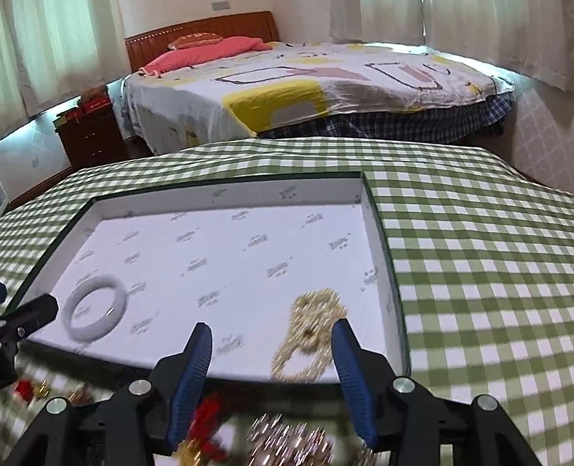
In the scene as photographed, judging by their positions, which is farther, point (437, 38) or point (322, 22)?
point (322, 22)

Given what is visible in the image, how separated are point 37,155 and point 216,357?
2654mm

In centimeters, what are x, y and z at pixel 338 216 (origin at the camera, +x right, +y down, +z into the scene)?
(5.1, -1.7, 28.9)

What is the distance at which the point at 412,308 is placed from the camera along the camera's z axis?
0.199 metres

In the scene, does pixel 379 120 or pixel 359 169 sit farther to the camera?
pixel 379 120

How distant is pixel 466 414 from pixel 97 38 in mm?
2648

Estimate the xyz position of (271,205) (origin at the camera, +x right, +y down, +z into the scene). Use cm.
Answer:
(-1.6, -2.9, 31.3)

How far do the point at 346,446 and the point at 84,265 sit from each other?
304 millimetres

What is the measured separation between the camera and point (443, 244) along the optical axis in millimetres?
248

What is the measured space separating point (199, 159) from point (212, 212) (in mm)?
195

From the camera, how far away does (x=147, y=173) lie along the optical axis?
0.443 metres

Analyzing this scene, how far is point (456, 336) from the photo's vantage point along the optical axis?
175 mm

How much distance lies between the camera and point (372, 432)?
5.9 centimetres

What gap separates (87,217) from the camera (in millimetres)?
312

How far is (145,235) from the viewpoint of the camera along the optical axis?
300mm

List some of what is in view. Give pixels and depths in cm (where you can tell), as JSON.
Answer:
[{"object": "green checked cloth", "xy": [497, 286], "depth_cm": 20.2}, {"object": "pearl necklace", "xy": [310, 330]}, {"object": "tray", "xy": [231, 193], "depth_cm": 31.1}, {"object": "sparkly brooch", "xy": [288, 457], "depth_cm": 11.9}]

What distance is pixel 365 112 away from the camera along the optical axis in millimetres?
664

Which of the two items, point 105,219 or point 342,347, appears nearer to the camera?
point 342,347
